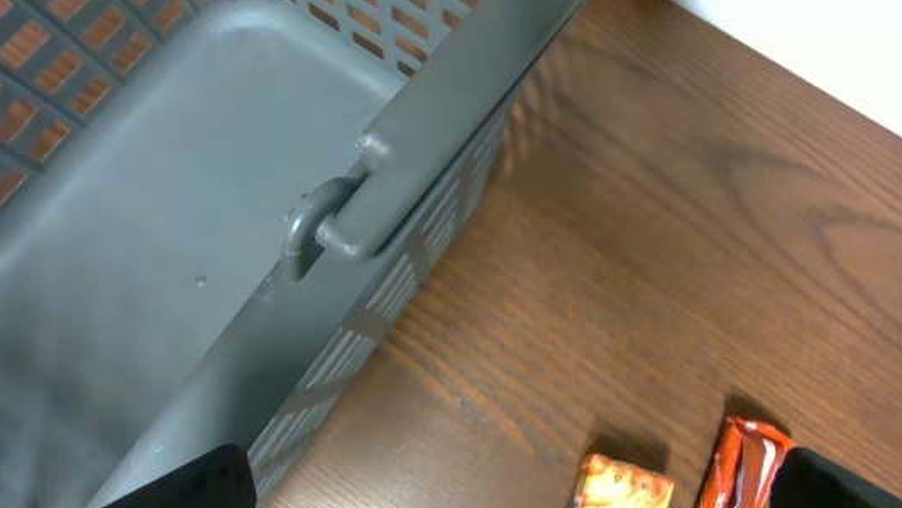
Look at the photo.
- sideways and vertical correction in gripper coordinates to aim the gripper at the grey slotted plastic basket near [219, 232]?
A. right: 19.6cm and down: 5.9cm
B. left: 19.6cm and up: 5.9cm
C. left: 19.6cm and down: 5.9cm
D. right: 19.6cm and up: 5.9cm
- C
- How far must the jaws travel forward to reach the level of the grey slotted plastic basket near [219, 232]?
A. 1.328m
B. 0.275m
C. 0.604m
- B
